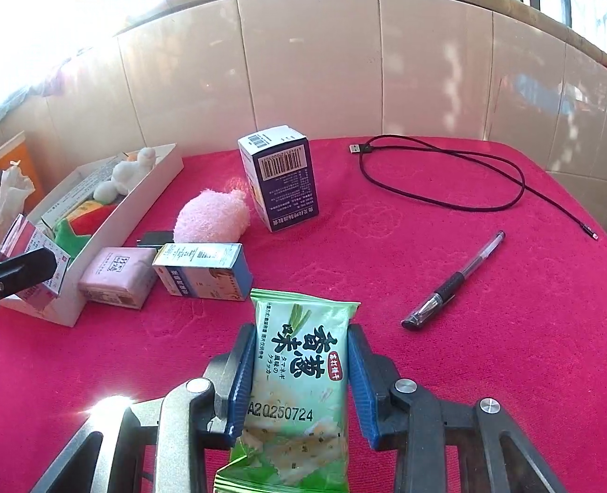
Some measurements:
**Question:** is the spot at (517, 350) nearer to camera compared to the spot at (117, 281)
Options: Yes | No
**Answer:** Yes

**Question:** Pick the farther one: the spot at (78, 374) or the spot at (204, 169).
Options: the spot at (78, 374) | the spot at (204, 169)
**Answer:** the spot at (204, 169)

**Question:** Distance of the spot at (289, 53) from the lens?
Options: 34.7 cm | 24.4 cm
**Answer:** 34.7 cm

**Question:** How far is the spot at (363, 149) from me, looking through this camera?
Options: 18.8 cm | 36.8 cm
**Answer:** 36.8 cm

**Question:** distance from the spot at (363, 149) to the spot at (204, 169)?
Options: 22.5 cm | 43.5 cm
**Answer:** 22.5 cm

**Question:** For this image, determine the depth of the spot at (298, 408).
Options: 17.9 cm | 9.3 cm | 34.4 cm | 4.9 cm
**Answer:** 9.3 cm

